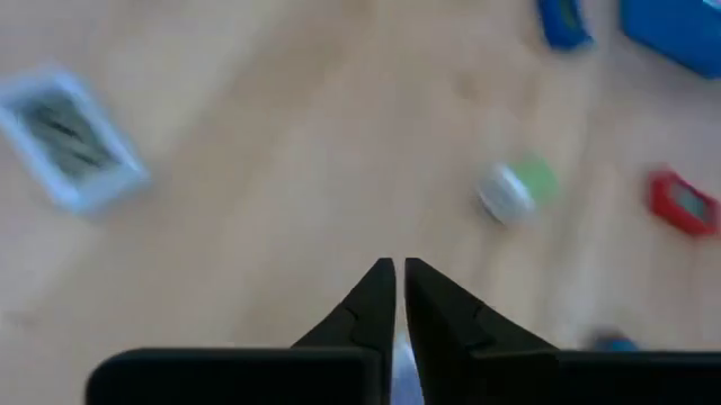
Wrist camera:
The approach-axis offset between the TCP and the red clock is 0.170 m.
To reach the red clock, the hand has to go right.
